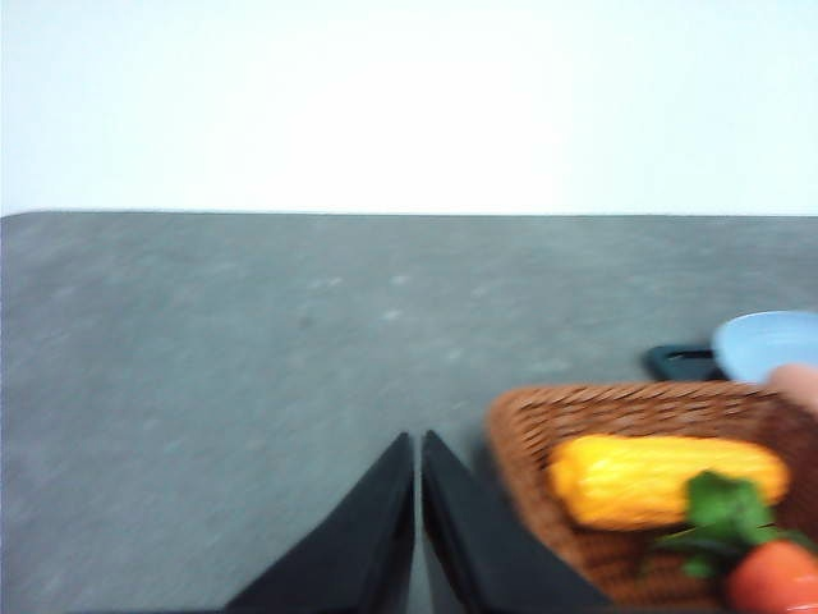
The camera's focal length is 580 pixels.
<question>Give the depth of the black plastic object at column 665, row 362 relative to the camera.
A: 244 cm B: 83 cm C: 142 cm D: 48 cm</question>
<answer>D</answer>
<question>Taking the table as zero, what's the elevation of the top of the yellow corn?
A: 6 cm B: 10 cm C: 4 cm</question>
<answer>A</answer>
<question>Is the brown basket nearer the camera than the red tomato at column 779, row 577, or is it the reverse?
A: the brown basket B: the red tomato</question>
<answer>B</answer>
